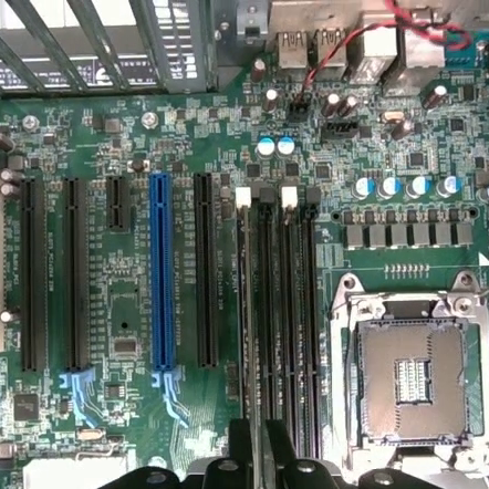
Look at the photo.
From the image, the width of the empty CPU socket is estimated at five centimetres.
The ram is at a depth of twenty centimetres.
